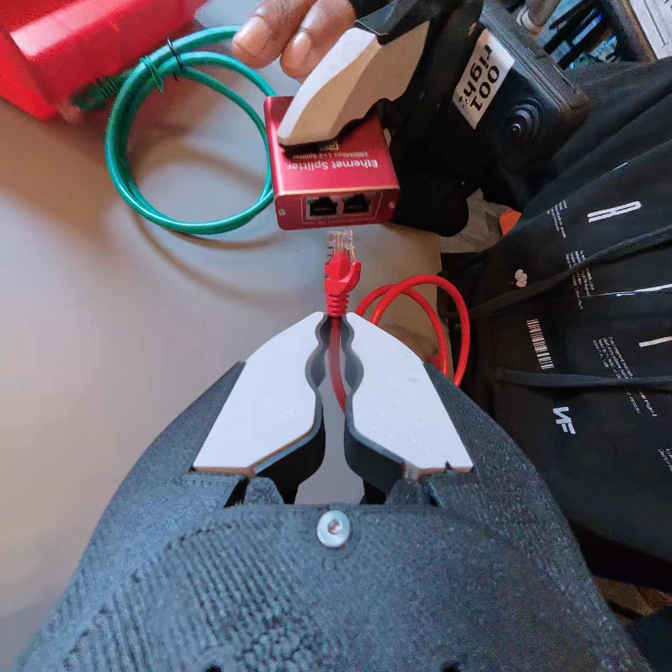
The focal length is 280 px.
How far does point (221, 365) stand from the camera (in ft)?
0.644

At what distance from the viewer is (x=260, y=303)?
0.221 meters

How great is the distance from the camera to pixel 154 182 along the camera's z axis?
0.207 metres

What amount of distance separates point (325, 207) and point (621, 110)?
34.1cm

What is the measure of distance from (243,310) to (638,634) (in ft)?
1.167

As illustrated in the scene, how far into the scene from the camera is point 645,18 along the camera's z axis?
412 mm

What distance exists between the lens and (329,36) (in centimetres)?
12.5

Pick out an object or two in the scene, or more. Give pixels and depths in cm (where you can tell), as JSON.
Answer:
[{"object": "red box", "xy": [65, 54], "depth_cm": 15.7}, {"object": "red switch", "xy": [329, 170], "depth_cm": 12.7}, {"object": "red ethernet cord", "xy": [336, 367]}, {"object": "pale table", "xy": [91, 363], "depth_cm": 16.4}]

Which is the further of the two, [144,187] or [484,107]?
[144,187]

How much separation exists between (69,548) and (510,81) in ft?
1.141

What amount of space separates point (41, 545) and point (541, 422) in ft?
1.128

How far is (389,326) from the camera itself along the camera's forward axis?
0.276 metres

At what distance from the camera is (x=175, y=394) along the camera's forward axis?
180 millimetres

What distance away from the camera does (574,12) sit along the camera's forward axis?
1.496 meters

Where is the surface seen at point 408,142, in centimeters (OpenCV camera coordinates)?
(5.2, -13.9, 20.2)

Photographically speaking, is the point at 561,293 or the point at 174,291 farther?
the point at 561,293

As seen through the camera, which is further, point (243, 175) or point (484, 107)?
point (243, 175)

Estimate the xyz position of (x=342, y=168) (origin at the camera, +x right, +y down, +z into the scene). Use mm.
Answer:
(3, -76, 128)
